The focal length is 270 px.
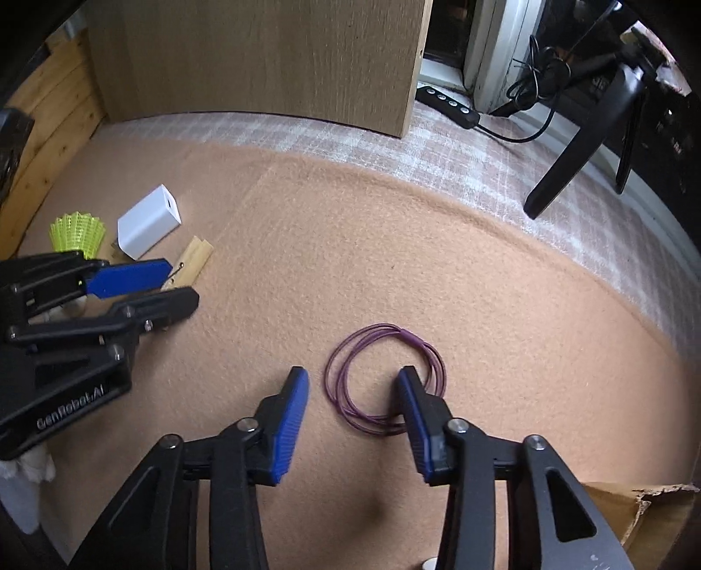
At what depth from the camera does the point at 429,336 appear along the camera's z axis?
0.430 ft

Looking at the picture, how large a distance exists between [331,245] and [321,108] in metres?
0.136

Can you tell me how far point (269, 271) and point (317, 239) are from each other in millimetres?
33

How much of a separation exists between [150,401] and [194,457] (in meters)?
0.097

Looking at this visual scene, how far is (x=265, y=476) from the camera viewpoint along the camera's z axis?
6.0cm

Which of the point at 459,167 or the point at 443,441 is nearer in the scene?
the point at 443,441

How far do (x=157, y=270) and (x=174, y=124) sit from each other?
23.1 cm

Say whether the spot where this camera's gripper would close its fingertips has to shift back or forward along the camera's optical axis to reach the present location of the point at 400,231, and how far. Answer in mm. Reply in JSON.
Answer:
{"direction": "forward", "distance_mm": 21}

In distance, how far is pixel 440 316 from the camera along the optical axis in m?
0.134

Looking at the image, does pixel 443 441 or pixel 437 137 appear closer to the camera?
pixel 443 441

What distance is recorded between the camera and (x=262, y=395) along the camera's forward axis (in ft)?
0.408

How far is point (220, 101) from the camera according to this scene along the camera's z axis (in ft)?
0.658

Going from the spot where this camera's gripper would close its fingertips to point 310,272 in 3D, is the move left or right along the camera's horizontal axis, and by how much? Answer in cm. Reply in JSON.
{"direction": "left", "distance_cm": 2.3}

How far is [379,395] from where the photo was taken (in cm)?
12.3

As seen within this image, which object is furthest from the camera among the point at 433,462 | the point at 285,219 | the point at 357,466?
the point at 285,219

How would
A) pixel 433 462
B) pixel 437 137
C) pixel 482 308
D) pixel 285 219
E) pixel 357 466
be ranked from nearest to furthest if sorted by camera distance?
pixel 433 462 < pixel 357 466 < pixel 482 308 < pixel 285 219 < pixel 437 137

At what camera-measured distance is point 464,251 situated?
146 mm

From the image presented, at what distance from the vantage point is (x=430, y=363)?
0.127 metres

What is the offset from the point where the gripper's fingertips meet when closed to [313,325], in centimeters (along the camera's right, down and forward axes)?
(-2.0, -2.6, 0.6)

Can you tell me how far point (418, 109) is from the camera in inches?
7.84

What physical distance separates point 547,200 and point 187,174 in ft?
0.928

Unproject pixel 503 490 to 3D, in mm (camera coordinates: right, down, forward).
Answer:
(81, 100, 103)

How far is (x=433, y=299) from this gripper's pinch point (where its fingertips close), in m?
0.058

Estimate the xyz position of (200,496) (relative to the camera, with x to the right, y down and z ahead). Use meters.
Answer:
(-0.085, 0.107, 0.105)

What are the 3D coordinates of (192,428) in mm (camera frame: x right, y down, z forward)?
(-87, 67, 118)

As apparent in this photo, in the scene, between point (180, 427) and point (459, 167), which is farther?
point (459, 167)

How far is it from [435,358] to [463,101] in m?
0.260
